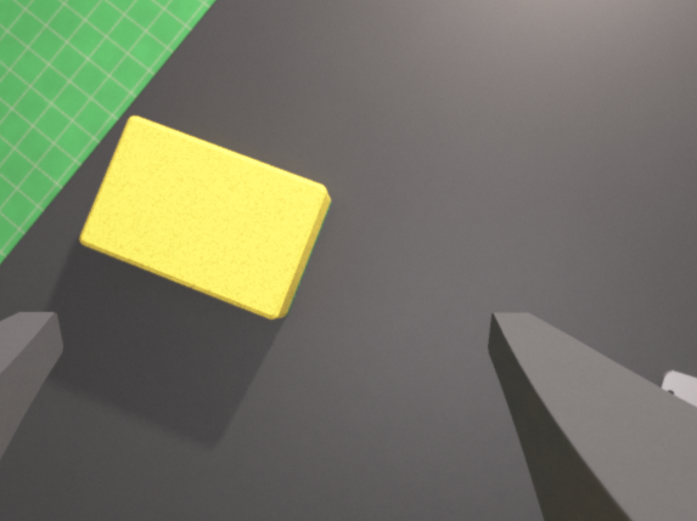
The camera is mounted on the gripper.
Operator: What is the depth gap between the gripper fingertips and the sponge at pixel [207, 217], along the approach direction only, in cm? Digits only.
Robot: 16.5
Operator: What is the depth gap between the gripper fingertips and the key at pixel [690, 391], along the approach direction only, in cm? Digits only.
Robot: 14.2
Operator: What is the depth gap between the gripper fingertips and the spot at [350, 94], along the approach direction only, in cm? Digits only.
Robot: 22.6
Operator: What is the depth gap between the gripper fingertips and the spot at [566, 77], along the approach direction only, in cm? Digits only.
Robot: 22.2
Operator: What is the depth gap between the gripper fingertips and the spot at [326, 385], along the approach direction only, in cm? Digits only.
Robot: 15.6
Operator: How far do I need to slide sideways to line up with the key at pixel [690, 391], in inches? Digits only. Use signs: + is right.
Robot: +7.0
